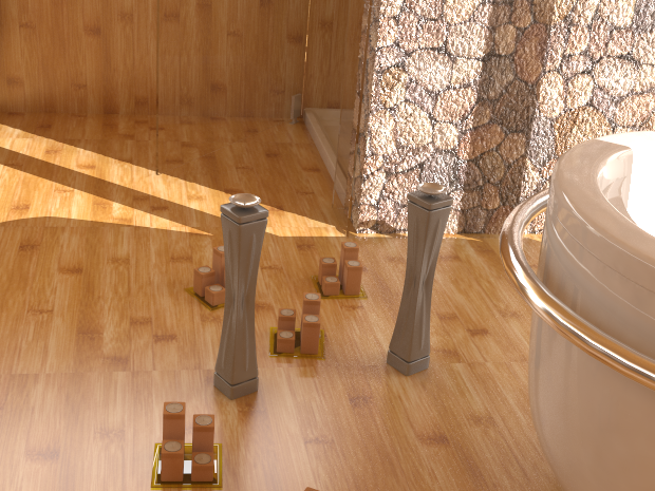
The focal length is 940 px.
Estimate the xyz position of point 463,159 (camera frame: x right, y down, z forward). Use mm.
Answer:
(429, -271, 2967)

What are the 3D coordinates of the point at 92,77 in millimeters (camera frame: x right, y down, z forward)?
(-981, -701, 3887)

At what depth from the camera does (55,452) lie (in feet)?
6.32

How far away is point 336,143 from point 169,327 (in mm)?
1600

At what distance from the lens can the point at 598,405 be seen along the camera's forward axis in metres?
1.50

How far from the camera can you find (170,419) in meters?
1.88

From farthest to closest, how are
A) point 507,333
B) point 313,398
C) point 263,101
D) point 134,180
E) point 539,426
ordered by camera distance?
point 263,101 → point 134,180 → point 507,333 → point 313,398 → point 539,426

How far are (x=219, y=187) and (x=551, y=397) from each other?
6.25ft

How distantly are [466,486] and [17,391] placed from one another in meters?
1.01

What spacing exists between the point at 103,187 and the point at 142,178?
0.16 metres

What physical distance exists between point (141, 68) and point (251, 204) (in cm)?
211

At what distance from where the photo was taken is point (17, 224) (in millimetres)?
2902

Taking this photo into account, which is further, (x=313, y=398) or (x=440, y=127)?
(x=440, y=127)

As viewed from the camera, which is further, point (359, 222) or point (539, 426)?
point (359, 222)

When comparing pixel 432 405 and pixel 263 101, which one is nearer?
pixel 432 405

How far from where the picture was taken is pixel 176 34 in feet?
10.4

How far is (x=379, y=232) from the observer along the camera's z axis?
9.93 feet

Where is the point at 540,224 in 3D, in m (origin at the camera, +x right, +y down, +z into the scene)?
(0.71, -0.07, 3.12)

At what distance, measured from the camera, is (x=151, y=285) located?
2612 mm

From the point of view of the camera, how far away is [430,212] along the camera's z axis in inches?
83.3

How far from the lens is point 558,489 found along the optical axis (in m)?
1.96

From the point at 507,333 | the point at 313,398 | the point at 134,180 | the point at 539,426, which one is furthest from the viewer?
the point at 134,180

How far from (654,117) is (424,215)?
49.9 inches
